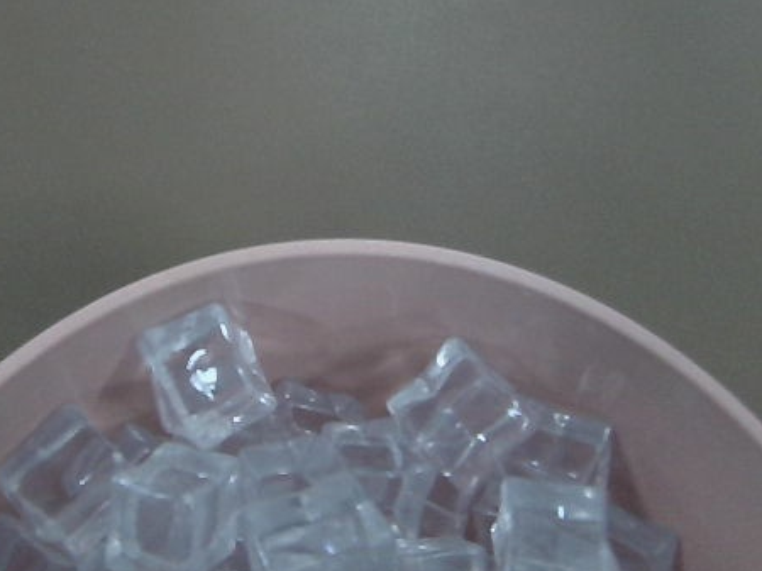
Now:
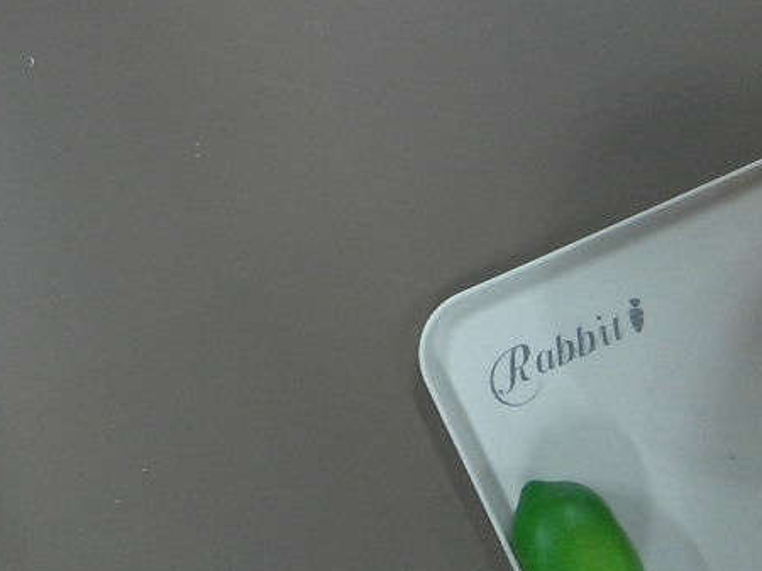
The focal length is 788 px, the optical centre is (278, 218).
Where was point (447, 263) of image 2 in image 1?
out of view
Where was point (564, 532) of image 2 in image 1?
out of view
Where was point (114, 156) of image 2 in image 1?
out of view
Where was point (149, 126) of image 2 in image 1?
out of view
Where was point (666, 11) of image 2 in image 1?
[115, 114]
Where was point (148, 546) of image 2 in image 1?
out of view
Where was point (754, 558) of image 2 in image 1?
out of view
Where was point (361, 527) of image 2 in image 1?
out of view
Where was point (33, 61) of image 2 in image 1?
out of view
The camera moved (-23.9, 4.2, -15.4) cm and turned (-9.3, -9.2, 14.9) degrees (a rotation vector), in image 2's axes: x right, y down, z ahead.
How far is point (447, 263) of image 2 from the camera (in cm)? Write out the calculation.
In image 1: out of view, so can't triangulate
Depth by eye ≈ 41.9 cm
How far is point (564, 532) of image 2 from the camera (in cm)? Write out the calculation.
In image 1: out of view, so can't triangulate
Depth by eye ≈ 34.2 cm
